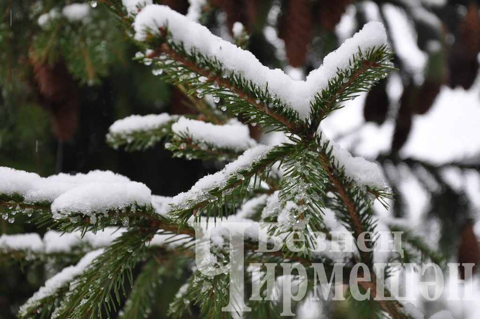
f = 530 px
> Can you estimate how long the brown pine cone in background seen at x=57, y=96 is?
1) 0.059m
2) 0.197m
3) 0.107m
3
> Tell me the distance between the brown pine cone in background seen at x=57, y=96 and the spruce branch seen at x=222, y=81.
1) 0.211m
2) 0.987m
3) 2.136m
4) 0.456m
4
